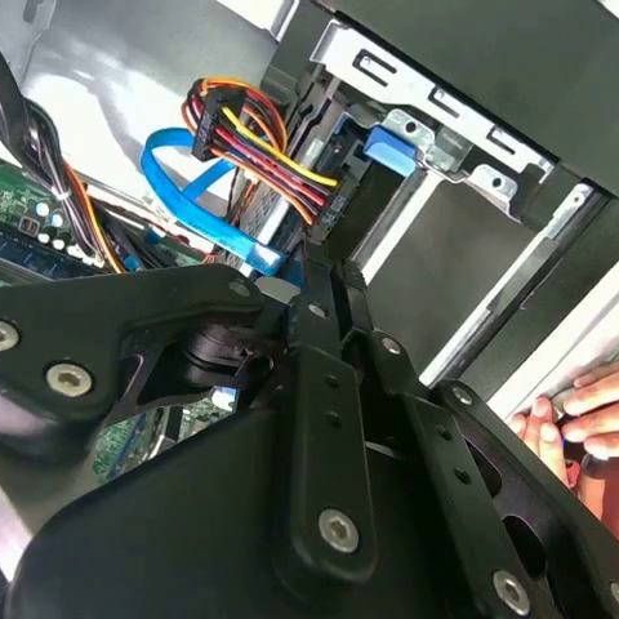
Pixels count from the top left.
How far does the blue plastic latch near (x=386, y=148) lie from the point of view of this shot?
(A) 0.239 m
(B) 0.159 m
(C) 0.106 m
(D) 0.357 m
B
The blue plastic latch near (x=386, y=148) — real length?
0.017 m
